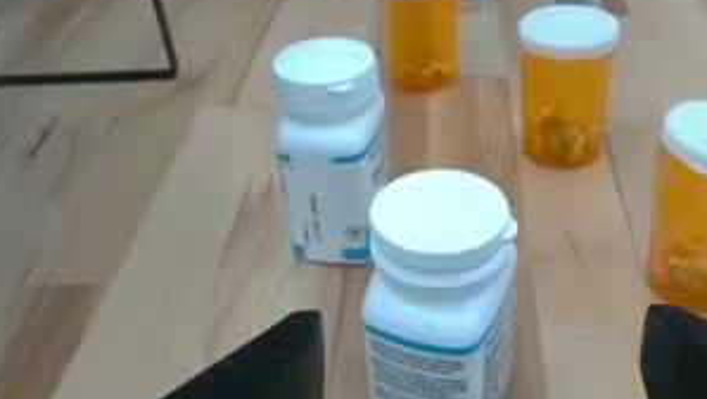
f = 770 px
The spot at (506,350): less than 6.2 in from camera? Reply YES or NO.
NO
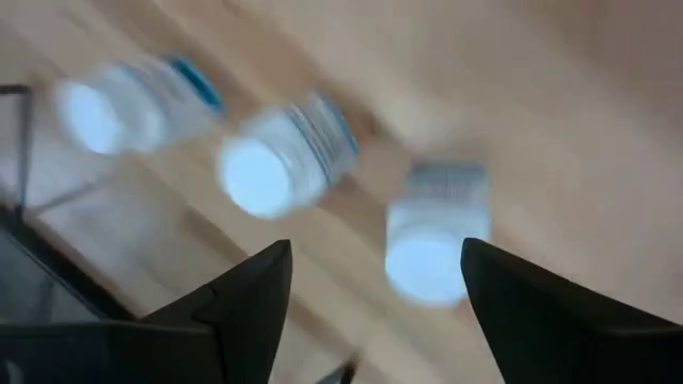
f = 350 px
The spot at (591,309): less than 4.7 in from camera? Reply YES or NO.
YES
